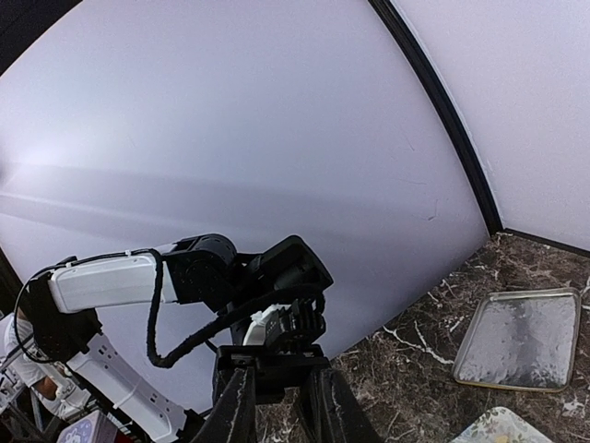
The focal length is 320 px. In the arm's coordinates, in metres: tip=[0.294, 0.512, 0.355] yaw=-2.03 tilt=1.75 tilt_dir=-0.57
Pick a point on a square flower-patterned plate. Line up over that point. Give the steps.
Square flower-patterned plate: pixel (499, 425)
Spot straight below the gripper: below the picture
Gap right in the picture ≈ 0.106 m
Gap up in the picture ≈ 0.128 m
Picture right, in the arm's axes = (cos(yaw), sin(yaw)) = (cos(-2.03), sin(-2.03)) = (-0.443, -0.896)
Picture up, in the arm's axes = (-sin(yaw), cos(yaw)) = (0.896, -0.443)
Move = gap right · picture right + gap up · picture up = 0.106 · (-0.443, -0.896) + 0.128 · (0.896, -0.443) = (0.068, -0.152) m
Target = tip + move = (0.294, 0.512) + (0.068, -0.152) = (0.362, 0.360) m
Length of the move = √(0.068² + (-0.152)²) = 0.167 m
Already lined up (within 0.02 m)? 0.167 ≥ 0.02, so no
